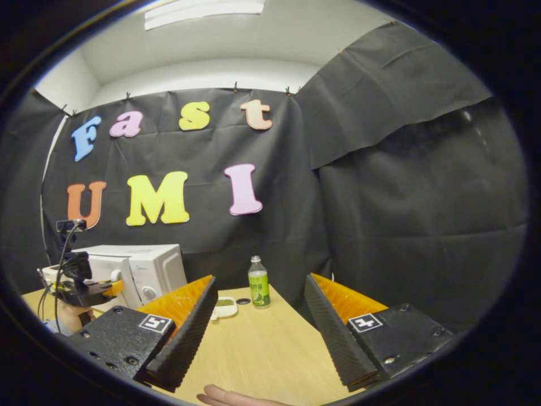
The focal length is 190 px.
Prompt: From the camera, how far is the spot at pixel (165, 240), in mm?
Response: 778 millimetres

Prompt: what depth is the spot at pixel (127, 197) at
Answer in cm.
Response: 75.5 centimetres

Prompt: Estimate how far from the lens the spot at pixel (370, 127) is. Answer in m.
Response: 0.631 metres

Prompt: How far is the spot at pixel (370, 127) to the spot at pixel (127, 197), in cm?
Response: 125.3 centimetres

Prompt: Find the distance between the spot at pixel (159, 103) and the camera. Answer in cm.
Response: 88.8 centimetres

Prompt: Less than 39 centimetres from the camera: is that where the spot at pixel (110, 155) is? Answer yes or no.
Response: No

